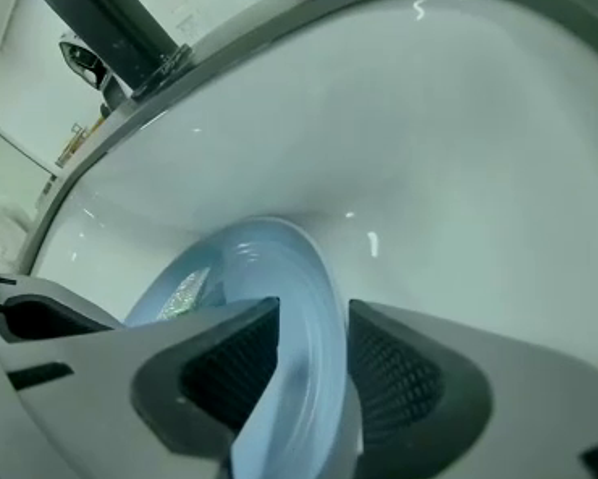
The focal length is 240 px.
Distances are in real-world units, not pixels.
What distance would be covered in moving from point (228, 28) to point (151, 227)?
21.5 cm

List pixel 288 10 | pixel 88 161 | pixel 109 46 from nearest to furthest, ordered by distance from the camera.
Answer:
pixel 288 10
pixel 109 46
pixel 88 161

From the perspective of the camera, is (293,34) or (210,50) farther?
(210,50)

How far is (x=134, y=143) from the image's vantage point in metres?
0.177

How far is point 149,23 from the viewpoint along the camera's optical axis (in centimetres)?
12.3

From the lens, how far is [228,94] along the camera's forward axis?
0.434 feet

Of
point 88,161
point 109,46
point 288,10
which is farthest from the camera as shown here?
point 88,161

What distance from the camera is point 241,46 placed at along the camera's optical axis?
0.349 feet

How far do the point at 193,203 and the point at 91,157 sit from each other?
132 millimetres

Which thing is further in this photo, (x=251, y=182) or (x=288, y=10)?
(x=251, y=182)

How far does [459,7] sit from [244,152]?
0.150 metres

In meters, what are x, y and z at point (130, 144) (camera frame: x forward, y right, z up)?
(0.180, -0.150, 0.076)

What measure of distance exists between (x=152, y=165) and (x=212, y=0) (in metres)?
2.657

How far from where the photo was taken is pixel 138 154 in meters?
0.186

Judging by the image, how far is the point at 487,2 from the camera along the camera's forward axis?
1.83 inches

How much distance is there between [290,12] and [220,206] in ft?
0.520

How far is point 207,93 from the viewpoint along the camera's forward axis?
13.4cm

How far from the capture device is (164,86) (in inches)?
5.42

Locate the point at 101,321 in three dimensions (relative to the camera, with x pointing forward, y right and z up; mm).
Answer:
(140, -130, -60)

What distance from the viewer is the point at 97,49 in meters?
0.119

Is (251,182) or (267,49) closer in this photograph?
(267,49)

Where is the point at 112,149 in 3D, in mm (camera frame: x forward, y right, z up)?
(190, -179, 76)

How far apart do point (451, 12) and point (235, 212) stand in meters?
0.200
